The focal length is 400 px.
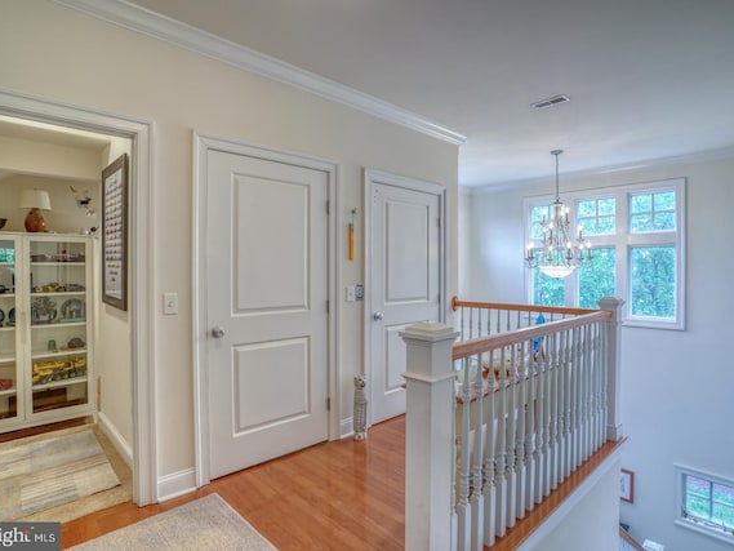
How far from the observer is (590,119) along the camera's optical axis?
11.2 feet

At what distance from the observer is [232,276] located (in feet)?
8.11

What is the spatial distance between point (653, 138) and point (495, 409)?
368 cm

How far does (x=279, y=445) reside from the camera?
8.77 ft

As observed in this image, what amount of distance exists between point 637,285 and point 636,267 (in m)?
0.23

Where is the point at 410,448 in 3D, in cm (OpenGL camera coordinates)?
(17, -66, -153)

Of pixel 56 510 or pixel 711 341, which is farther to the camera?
pixel 711 341

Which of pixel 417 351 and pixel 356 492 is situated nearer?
pixel 417 351

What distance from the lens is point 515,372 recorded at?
1.89 metres

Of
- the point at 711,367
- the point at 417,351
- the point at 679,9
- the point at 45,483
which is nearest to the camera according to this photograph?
the point at 417,351

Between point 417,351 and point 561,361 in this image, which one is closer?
point 417,351

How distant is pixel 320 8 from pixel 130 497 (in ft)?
9.10

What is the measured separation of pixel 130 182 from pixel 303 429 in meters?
1.86

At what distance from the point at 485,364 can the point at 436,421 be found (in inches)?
43.5

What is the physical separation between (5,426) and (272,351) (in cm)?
260

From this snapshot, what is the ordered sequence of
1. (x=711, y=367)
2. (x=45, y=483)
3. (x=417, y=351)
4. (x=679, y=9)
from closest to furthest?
1. (x=417, y=351)
2. (x=679, y=9)
3. (x=45, y=483)
4. (x=711, y=367)

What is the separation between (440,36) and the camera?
7.33ft

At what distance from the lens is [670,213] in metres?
4.63

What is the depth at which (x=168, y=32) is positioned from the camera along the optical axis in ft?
7.09

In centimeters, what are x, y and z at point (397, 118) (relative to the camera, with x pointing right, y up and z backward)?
(26, 131, -334)

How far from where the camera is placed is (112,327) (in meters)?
3.08

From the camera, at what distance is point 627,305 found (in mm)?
4931

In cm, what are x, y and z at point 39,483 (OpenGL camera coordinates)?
(-196, -125, -250)
